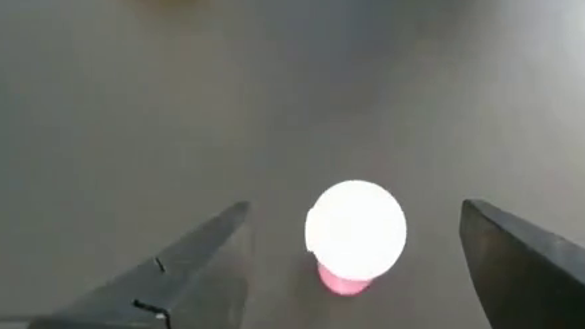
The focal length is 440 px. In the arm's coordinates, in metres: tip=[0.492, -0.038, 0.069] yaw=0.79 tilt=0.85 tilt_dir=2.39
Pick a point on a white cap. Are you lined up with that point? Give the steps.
White cap: at (357, 233)
Spot straight below the gripper: (368, 234)
Error right in the image ≈ -0.002 m
Error up in the image ≈ 0.001 m
Image right, in the arm's axes = (cos(yaw), sin(yaw)) = (cos(0.79), sin(0.79)) = (0.704, 0.710)
Image up, in the arm's axes = (-sin(yaw), cos(yaw)) = (-0.710, 0.704)
Move = error right * image right + error up * image up = -0.002 * (0.704, 0.710) + 0.001 * (-0.710, 0.704) = (-0.002, -0.001) m
Goal = tip + move = (0.492, -0.038) + (-0.002, -0.001) = (0.490, -0.039) m
Distance to move = sqrt((-0.002)^2 + (-0.001)^2) = 0.002 m
Lined up (within 0.02 m)? 0.002 < 0.02, so yes
